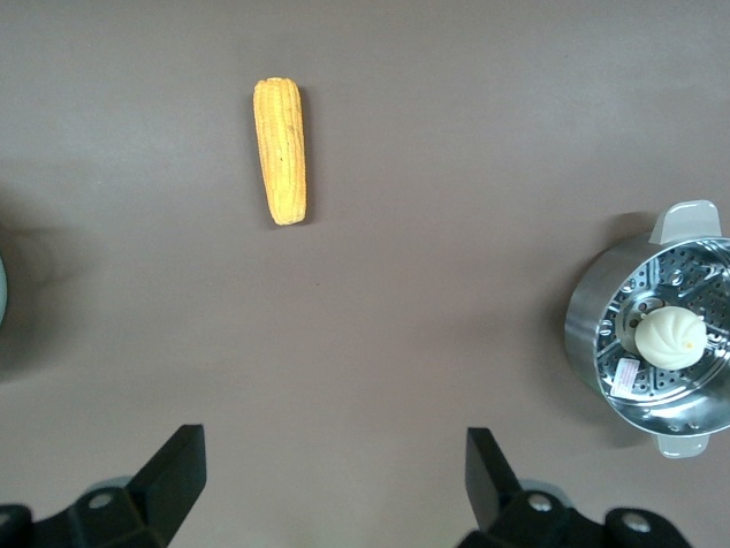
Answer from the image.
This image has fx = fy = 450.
[request] Is pixel (x=45, y=516) set back farther from the camera than pixel (x=65, y=131)?
[reply] yep
[request] If I'm looking through this camera, how far away is pixel (x=603, y=380)? Tell me briefly.
[reply] From where the picture was taken, pixel (x=603, y=380) is about 0.581m away.
[request] What's the distance to pixel (x=590, y=423) from the camera position? Tell me briefly.
[reply] The depth of pixel (x=590, y=423) is 0.601m.
[request] What depth would a depth sensor at the camera report for pixel (x=501, y=267)? Tell me briefly.
[reply] The depth of pixel (x=501, y=267) is 0.553m.
